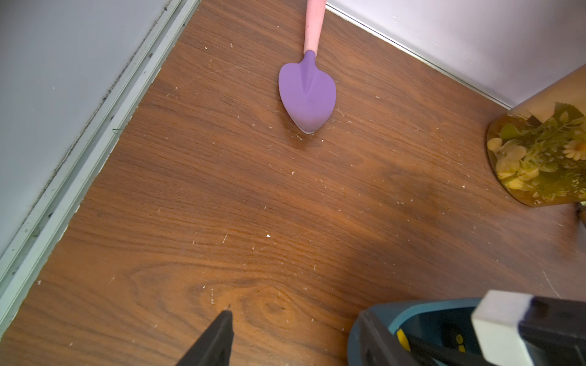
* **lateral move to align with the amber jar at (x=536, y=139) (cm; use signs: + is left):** -31.1
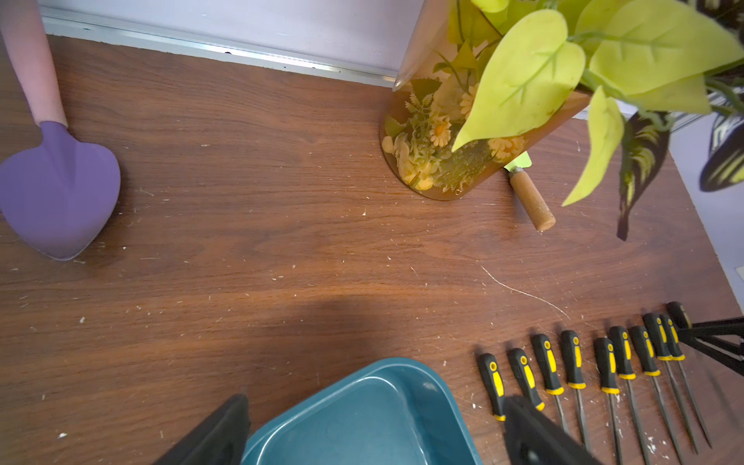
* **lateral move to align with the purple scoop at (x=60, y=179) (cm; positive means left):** +24.5
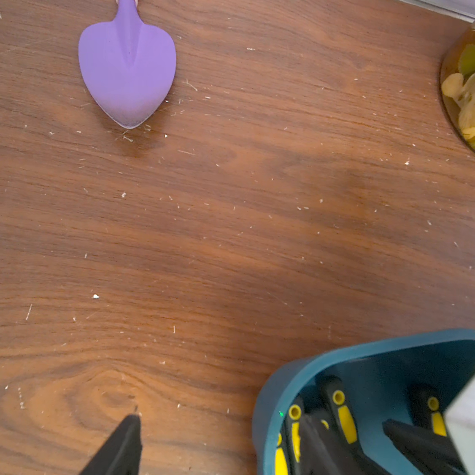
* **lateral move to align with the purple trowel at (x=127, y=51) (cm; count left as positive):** +7.0
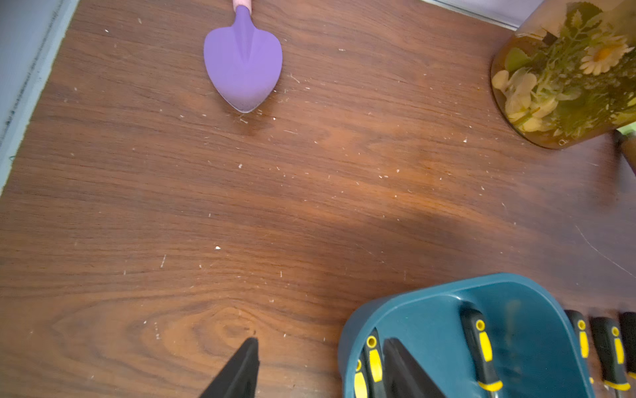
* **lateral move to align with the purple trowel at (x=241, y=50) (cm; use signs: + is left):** +7.5
